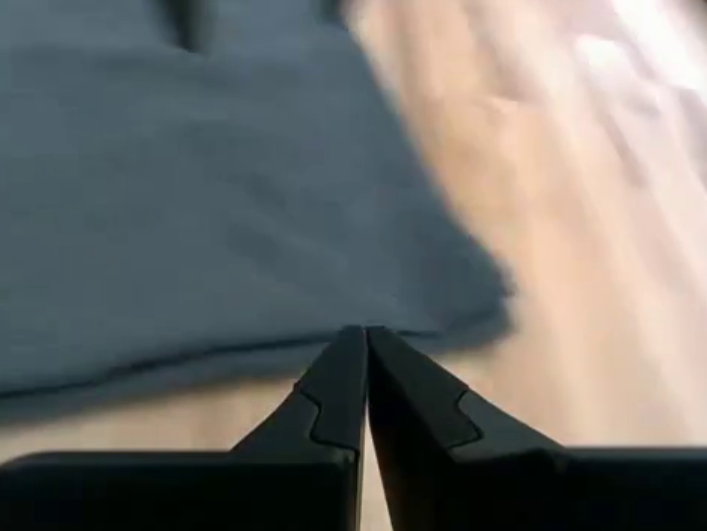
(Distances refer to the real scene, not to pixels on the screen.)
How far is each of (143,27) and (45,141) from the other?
95 millimetres

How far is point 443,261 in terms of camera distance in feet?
0.703

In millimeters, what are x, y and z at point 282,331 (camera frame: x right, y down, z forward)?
(-26, 24, 177)

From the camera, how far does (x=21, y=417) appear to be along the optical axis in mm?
141

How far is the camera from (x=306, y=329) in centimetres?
18.1

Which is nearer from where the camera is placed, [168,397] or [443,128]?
[168,397]

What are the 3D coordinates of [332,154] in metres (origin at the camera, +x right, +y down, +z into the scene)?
(-0.011, -0.053, 0.236)

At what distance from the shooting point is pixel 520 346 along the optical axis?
208 mm

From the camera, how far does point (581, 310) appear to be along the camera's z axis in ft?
0.753

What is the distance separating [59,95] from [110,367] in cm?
13.9

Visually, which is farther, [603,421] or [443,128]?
[443,128]

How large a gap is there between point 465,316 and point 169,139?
15.0cm

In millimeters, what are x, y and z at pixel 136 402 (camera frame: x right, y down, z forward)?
(-70, 44, 153)

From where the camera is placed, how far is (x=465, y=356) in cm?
19.6

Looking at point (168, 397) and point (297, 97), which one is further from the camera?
point (297, 97)

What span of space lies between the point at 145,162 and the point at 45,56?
8.7 centimetres

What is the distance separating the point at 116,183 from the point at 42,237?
0.120 ft

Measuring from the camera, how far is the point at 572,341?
0.713 feet

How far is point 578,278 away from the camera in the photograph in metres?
0.241

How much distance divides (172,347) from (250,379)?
0.095 feet

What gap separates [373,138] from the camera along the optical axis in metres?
0.251
